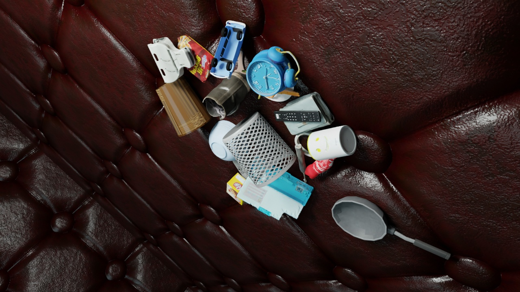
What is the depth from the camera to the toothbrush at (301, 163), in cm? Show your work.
Edge pixels: (298, 143), (306, 182)
Physical size parallel to the image plane ≈ 12.3 cm
Size in pixels = √((306 − 298)² + (182 − 143)²) = 40 px
Focal length ≈ 370 px
Distance = focal length × physical size ÷ size in pixels = 370 × 12.3 ÷ 40 = 113.8 cm
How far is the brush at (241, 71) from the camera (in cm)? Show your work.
Edge pixels: (240, 51), (248, 91)
Physical size parallel to the image plane ≈ 11.8 cm
Size in pixels = √((248 − 240)² + (91 − 51)²) = 41 px
Distance = focal length × physical size ÷ size in pixels = 370 × 11.8 ÷ 41 = 106.5 cm
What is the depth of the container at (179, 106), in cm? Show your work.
Edge pixels: (165, 83), (190, 133)
Physical size parallel to the image plane ≈ 18.6 cm
Size in pixels = √((190 − 165)² + (133 − 83)²) = 56 px
Distance = focal length × physical size ÷ size in pixels = 370 × 18.6 ÷ 56 = 122.9 cm
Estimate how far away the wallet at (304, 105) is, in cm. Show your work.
Edge pixels: (277, 120), (325, 103)
Physical size parallel to the image plane ≈ 13.9 cm
Size in pixels = √((325 − 277)² + (120 − 103)²) = 51 px
Distance = focal length × physical size ÷ size in pixels = 370 × 13.9 ÷ 51 = 100.8 cm
